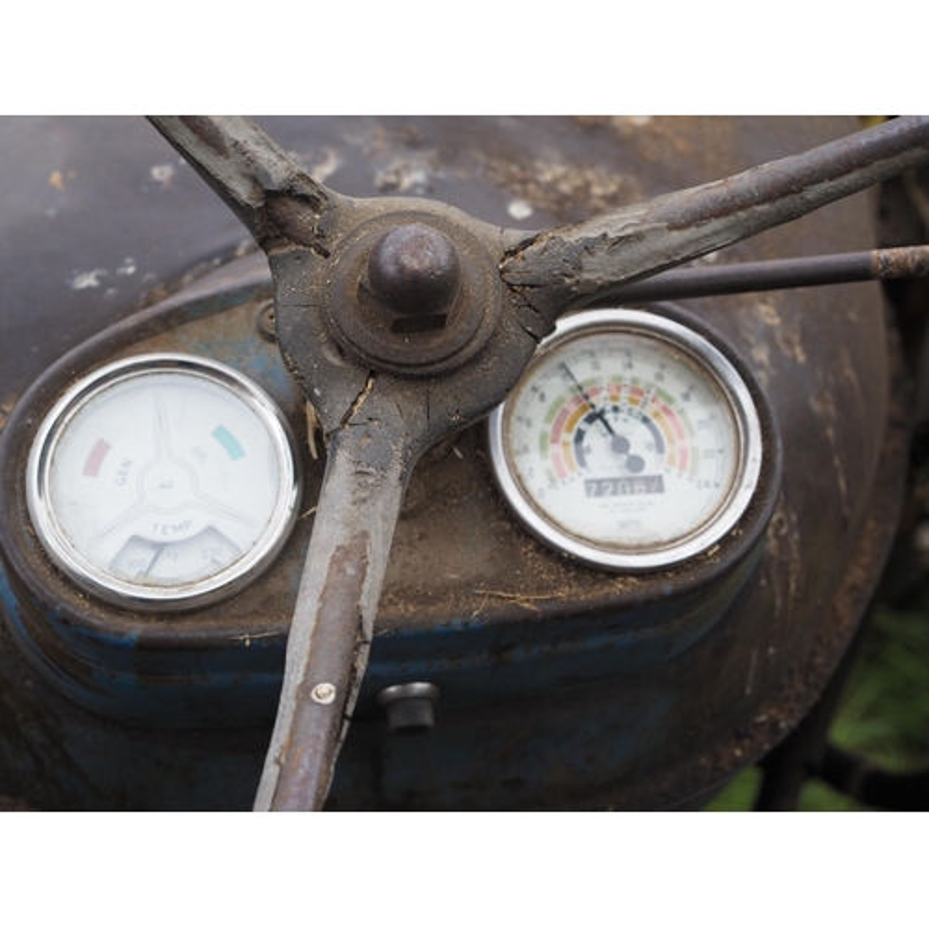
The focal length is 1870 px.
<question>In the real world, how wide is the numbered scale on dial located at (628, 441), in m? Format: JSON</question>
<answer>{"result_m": 0.106}</answer>
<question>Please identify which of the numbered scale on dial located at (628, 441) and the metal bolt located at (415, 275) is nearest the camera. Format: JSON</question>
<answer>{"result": "metal bolt"}</answer>
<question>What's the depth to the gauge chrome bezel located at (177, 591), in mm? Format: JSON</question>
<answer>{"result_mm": 692}</answer>
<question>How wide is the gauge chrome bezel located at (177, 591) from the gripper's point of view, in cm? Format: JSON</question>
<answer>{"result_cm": 10.3}</answer>
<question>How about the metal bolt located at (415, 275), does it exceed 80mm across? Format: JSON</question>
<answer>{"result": false}</answer>
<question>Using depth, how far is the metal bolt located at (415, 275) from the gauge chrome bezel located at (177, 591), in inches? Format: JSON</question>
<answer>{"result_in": 6.1}</answer>
